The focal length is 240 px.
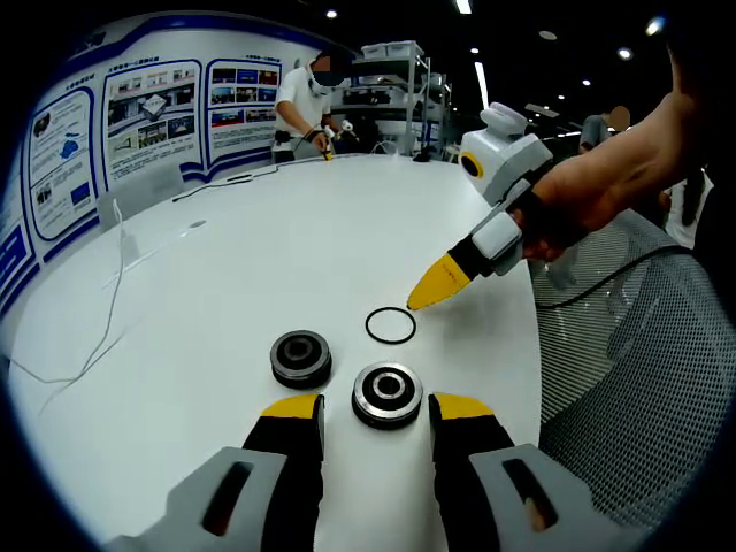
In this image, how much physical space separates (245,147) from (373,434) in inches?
109.12

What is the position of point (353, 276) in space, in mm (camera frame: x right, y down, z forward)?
(-22, -7, 270)

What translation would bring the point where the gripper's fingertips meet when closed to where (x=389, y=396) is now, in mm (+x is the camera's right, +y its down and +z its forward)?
(6, 8, 16)

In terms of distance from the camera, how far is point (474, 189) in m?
0.771

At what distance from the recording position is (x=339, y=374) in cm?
16.6

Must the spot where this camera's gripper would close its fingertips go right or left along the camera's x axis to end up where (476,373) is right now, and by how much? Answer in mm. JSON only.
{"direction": "right", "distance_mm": 76}

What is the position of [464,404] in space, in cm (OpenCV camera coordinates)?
(4.2, 5.6, 9.7)

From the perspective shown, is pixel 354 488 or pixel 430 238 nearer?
pixel 354 488

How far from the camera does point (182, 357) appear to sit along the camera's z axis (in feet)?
0.514

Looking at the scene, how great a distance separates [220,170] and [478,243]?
2.581 metres

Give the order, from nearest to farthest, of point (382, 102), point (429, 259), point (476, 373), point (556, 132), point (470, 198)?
1. point (476, 373)
2. point (429, 259)
3. point (470, 198)
4. point (382, 102)
5. point (556, 132)

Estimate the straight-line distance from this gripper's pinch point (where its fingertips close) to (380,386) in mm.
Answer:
22

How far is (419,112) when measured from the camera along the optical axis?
8.422 feet

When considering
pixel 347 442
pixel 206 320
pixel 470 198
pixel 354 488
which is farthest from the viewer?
pixel 470 198

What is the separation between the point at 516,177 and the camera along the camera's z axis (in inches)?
6.13

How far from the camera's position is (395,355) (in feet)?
0.599

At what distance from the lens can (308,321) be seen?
0.209 meters

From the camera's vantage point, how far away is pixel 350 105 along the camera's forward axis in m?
2.050

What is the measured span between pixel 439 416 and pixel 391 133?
3.039 metres

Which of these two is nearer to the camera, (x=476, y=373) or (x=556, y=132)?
(x=476, y=373)

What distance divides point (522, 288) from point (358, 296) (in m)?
0.205

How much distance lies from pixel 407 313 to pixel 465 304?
6.5cm

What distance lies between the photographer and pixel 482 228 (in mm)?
160

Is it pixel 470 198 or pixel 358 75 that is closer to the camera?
pixel 470 198

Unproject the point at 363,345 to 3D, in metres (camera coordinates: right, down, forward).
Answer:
(-0.008, 0.050, 0.190)

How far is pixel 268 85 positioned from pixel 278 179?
223.1 centimetres

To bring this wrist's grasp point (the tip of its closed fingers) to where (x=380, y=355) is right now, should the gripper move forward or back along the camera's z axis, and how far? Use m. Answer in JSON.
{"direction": "forward", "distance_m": 0.066}
